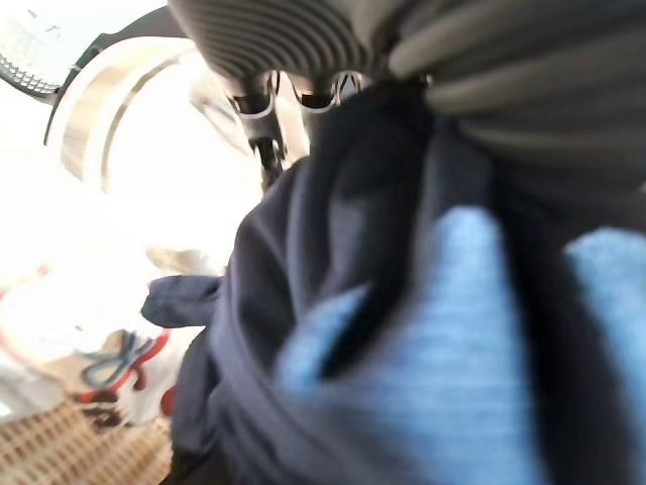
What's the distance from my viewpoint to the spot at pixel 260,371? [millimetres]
68 millimetres
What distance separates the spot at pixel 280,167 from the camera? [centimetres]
14.3 centimetres
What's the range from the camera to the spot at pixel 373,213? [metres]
0.061 metres
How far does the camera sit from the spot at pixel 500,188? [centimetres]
5.9 centimetres
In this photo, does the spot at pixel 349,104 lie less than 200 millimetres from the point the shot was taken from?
Yes
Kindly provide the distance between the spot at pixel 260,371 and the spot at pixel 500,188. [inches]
2.4 inches
